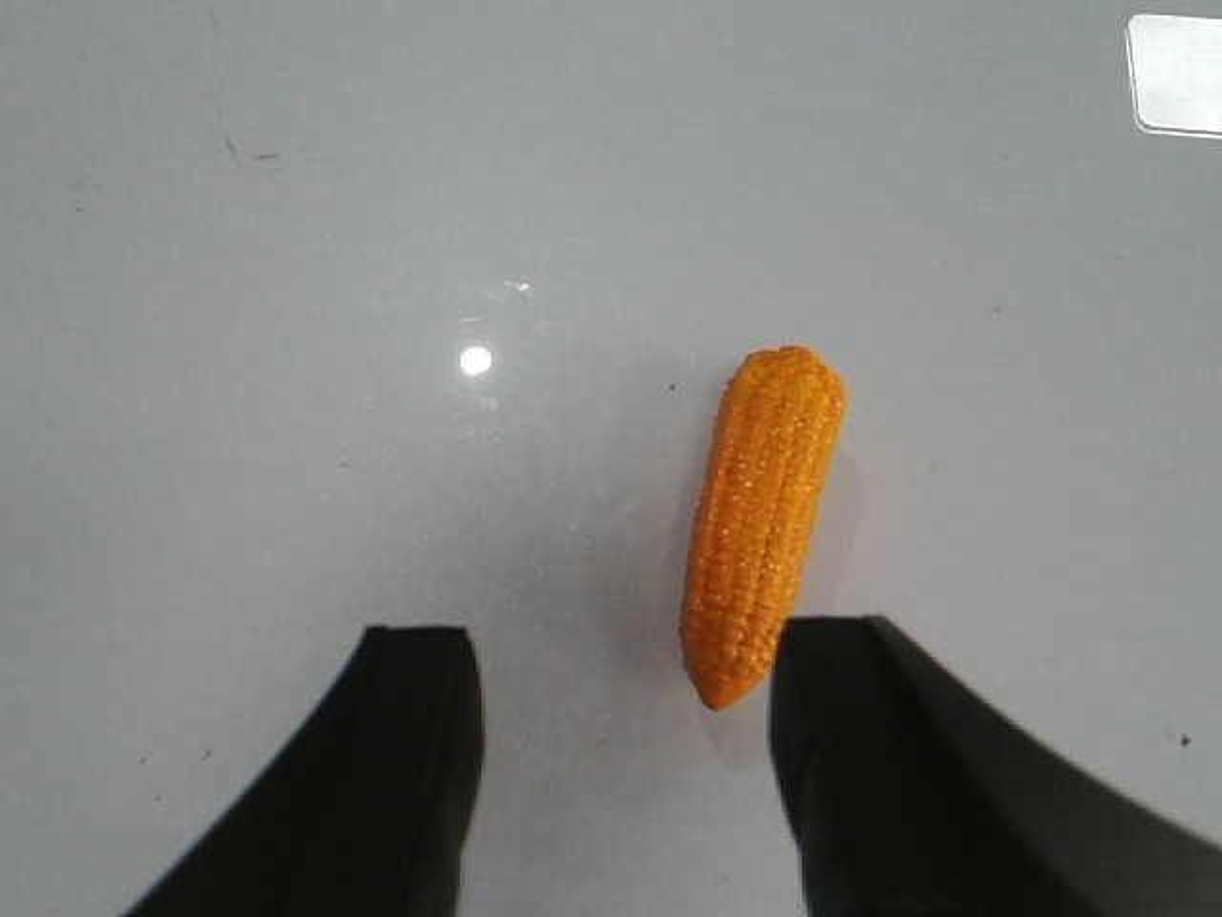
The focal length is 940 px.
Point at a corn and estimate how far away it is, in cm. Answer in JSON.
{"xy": [783, 402], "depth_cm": 34.3}
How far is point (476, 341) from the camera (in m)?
0.412
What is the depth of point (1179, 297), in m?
0.403
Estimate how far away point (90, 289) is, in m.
0.433
